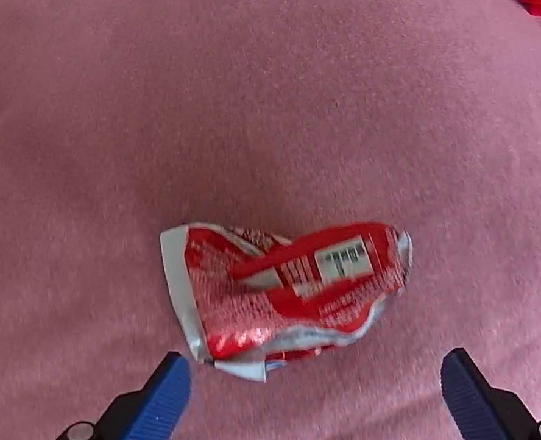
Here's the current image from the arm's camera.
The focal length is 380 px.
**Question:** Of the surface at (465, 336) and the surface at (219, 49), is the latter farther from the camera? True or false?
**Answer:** True

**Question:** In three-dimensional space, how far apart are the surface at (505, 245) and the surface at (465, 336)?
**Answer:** About 5.3 cm

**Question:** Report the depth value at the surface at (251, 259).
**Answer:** About 13.0 cm

